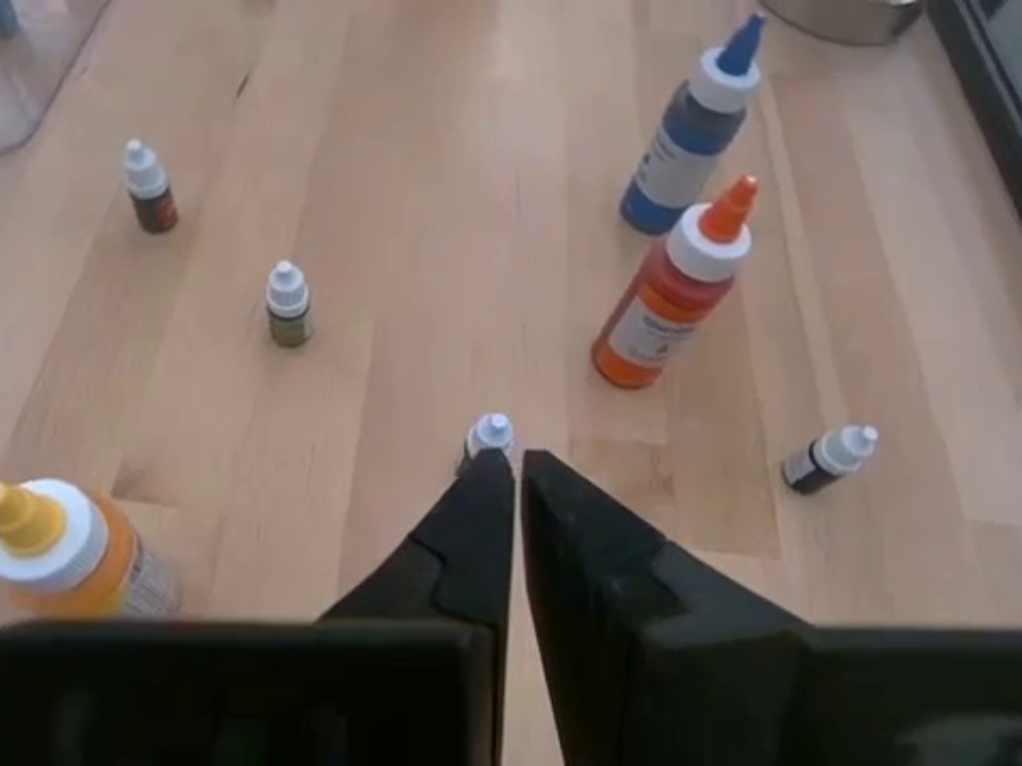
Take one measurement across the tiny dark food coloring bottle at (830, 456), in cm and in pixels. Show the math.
Actual span ≈ 4.5 cm
Endpoints: (787, 480), (877, 432)
Span in the image = √((877 − 787)² + (480 − 432)²) = 102 px
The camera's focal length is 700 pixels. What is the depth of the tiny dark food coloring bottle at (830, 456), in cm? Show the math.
Distance from the camera = focal length × actual span / span in the image = 700 × 4.5 / 102 = 30.9 cm
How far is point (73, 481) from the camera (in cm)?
27.6
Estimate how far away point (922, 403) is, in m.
0.347
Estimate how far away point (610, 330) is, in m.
0.315
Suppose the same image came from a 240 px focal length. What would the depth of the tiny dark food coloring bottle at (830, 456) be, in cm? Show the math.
Distance from the camera = focal length × actual span / span in the image = 240 × 4.5 / 102 = 10.6 cm
